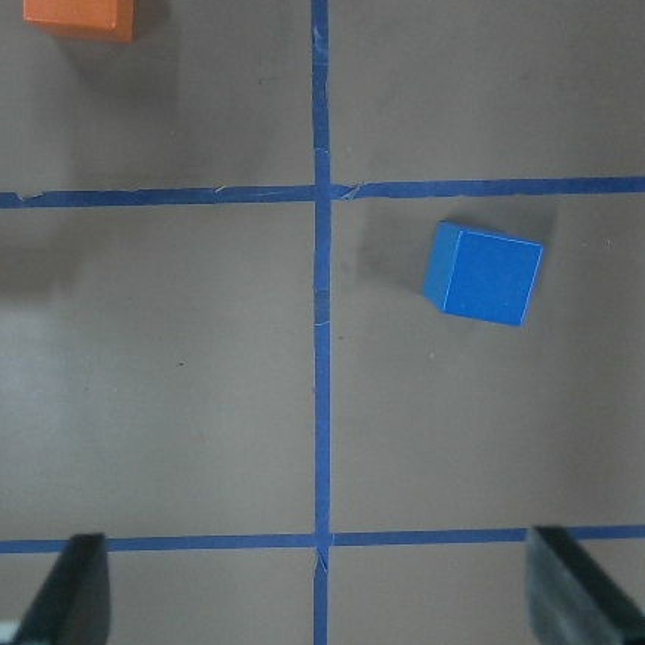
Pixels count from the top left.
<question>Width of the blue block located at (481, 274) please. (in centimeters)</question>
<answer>I'd estimate 6.4 cm.</answer>
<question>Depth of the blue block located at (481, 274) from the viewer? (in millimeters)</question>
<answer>388 mm.</answer>
